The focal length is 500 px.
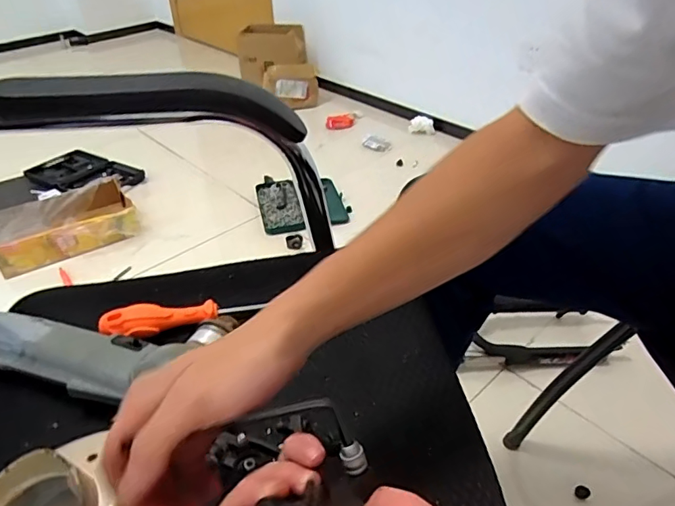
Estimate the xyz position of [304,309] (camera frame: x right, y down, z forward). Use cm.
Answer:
(-1.9, 3.2, 28.9)

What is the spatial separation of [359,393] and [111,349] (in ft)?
0.696

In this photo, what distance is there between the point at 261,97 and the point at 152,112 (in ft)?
0.325

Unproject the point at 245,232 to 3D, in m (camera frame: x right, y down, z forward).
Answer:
(-0.256, -0.058, 1.400)

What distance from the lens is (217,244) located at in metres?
1.360

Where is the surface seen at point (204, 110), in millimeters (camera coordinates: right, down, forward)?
(-121, -130, 457)

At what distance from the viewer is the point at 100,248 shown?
52.03 inches

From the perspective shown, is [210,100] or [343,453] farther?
[210,100]

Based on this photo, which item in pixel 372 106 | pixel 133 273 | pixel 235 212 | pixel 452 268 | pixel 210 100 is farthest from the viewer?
pixel 372 106

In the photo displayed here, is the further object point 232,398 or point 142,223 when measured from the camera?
point 142,223

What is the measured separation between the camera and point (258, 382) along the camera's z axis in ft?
0.857

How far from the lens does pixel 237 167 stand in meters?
1.692

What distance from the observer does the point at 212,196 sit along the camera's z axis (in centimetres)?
157.3

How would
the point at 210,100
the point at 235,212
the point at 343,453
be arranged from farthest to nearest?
the point at 235,212 → the point at 210,100 → the point at 343,453

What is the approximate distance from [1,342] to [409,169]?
54.14 inches

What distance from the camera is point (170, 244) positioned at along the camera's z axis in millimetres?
1337

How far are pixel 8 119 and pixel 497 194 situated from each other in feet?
1.384

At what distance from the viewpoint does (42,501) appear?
1.132ft

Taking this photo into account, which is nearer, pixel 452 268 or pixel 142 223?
pixel 452 268

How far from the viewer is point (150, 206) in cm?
145.4

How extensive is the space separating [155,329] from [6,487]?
7.03 inches

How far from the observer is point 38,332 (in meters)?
0.454
